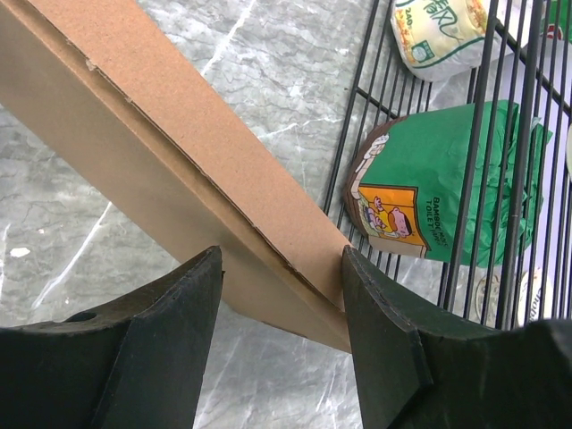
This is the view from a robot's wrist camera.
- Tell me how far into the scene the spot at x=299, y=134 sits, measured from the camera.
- Around 12.0 inches.
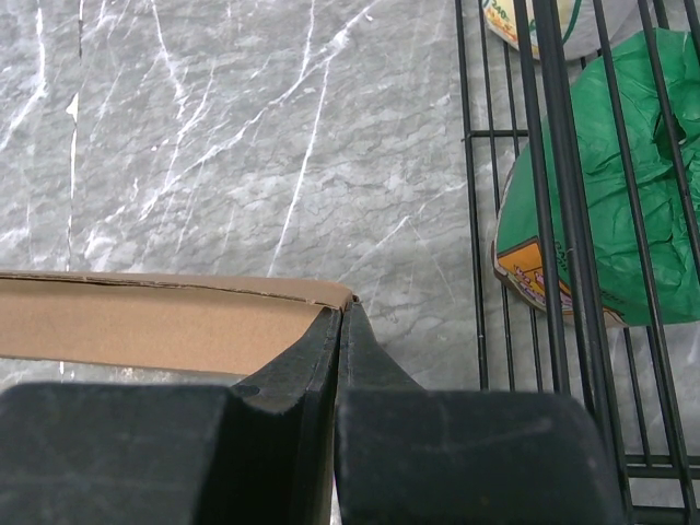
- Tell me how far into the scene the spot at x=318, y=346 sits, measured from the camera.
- Around 4.0 inches.
